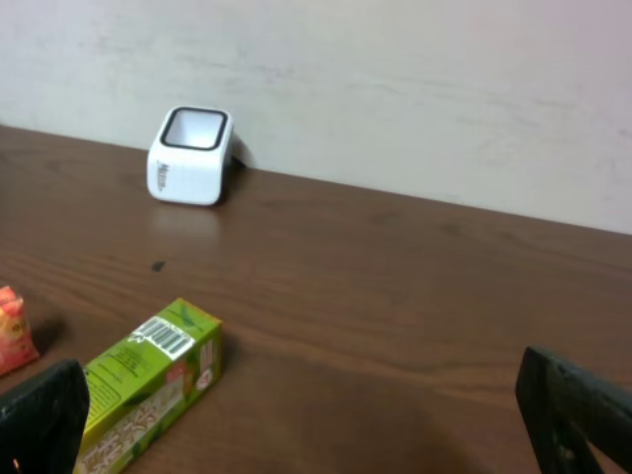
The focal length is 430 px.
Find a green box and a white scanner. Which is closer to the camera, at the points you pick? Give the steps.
Green box: pixel (153, 374), depth: about 22.1 cm
White scanner: pixel (190, 146), depth: about 48.7 cm
Comparison: 22.1 < 48.7
Answer: green box
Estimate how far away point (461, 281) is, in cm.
42.2
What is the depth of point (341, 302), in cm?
37.9
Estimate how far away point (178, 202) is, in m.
0.499
